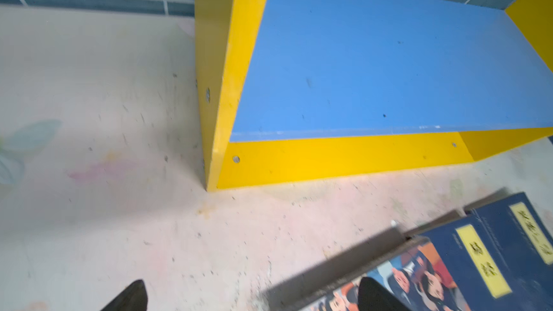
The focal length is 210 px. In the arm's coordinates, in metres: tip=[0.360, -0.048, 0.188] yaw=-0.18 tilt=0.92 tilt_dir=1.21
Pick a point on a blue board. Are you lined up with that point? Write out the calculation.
Blue board: pixel (369, 61)
Where the gripper would land if lowered vertically: (214, 277)
Error right in the picture ≈ 0.139 m
Error up in the picture ≈ 0.193 m
Picture right, in the arm's axes = (cos(yaw), sin(yaw)) = (cos(-0.18), sin(-0.18)) = (0.984, -0.179)
Picture up, in the arm's axes = (-sin(yaw), cos(yaw)) = (0.179, 0.984)
Move = error right × picture right + error up × picture up = 0.139 × (0.984, -0.179) + 0.193 × (0.179, 0.984) = (0.171, 0.165) m
Goal = tip + move = (0.360, -0.048) + (0.171, 0.165) = (0.531, 0.117) m
Length of the move = √(0.171² + 0.165²) = 0.238 m
Lined up (within 0.02 m)? 0.238 ≥ 0.02, so no
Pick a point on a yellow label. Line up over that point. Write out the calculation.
Yellow label: pixel (495, 282)
Where the gripper would land if lowered vertically: (214, 277)
Error right in the picture ≈ 0.416 m
Error up in the picture ≈ -0.011 m
Picture right, in the arm's axes = (cos(yaw), sin(yaw)) = (cos(-0.18), sin(-0.18)) = (0.984, -0.179)
Picture up, in the arm's axes = (-sin(yaw), cos(yaw)) = (0.179, 0.984)
Move = error right × picture right + error up × picture up = 0.416 × (0.984, -0.179) + (-0.011) × (0.179, 0.984) = (0.407, -0.085) m
Goal = tip + move = (0.360, -0.048) + (0.407, -0.085) = (0.767, -0.133) m
Length of the move = √(0.407² + (-0.085)²) = 0.416 m
Lined up before the move (within 0.02 m)? 0.416 ≥ 0.02, so no
